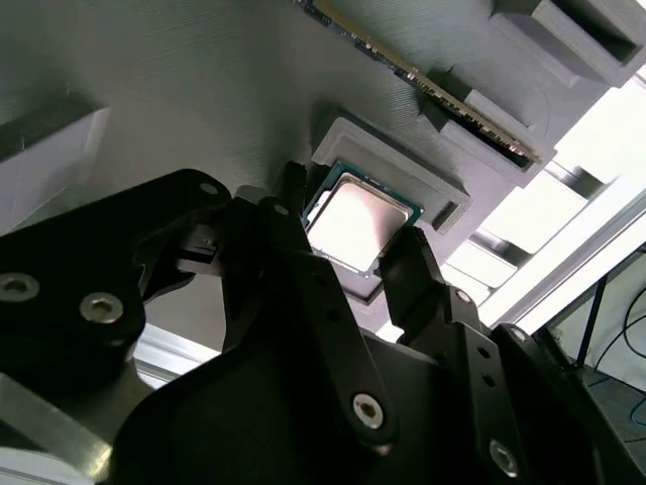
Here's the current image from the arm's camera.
Is it the surface at [397, 214] or the surface at [236, 412] that's farther from the camera?
The surface at [397, 214]
For this image, determine the depth of the surface at [236, 121].
13.9 centimeters
I want to know how far the surface at [145, 54] is from the surface at [46, 47].
3.2 centimeters
How far off is the surface at [46, 47] from whoever took this picture?
12.7 centimeters
Q: distance between the surface at [397, 214] and the surface at [236, 121]?
6.6 centimeters
What's the depth of the surface at [145, 54] in this frame?
12.8 centimeters
Calculate the distance from the surface at [288, 116] to the surface at [236, 412].
10.4 centimeters
Would the surface at [288, 116] be more than 10 centimeters from the camera in this shot?
Yes
